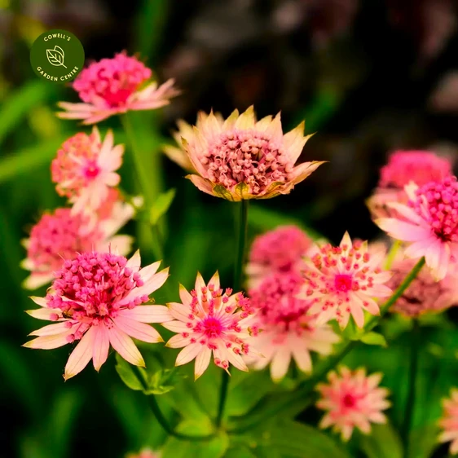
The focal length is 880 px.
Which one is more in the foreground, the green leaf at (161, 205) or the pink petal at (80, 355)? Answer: Pretty sure it's the pink petal.
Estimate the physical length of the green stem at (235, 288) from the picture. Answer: Approximately 5.2 cm.
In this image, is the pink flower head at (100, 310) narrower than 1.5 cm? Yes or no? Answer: No
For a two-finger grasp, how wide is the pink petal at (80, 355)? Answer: It measures about 0.4 cm.
